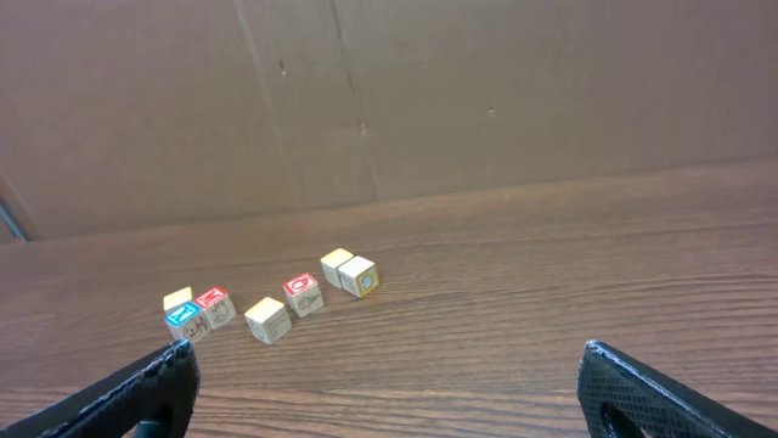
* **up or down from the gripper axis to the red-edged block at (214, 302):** down
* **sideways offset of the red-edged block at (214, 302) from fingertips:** 18.7 cm left
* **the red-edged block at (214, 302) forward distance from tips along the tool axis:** 27.6 cm
